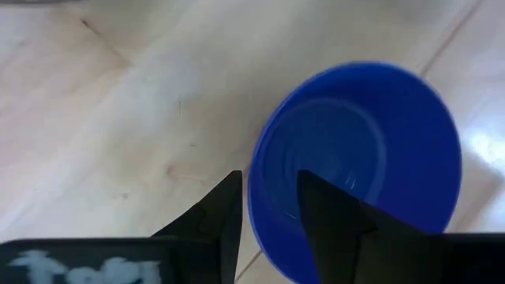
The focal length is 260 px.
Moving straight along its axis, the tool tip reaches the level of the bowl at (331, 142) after 6.1 cm.
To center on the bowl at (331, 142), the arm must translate right.
